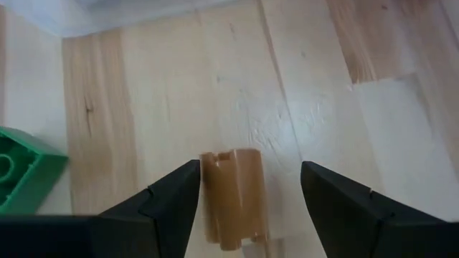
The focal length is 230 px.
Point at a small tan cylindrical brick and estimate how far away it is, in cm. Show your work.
Pixel: (231, 197)
Opposite edges: (204, 202), (264, 197)
Size in pixels = sqrt((264 - 204)**2 + (202 - 197)**2) = 60 px
Physical size ~ 3.0 cm
Depth = focal length * physical size / size in pixels = 230 * 3.0 / 60 = 11.5 cm
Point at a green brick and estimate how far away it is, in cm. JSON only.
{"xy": [21, 172], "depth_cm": 11.4}
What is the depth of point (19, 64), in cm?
14.5
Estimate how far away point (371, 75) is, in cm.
14.8
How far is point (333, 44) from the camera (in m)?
0.152
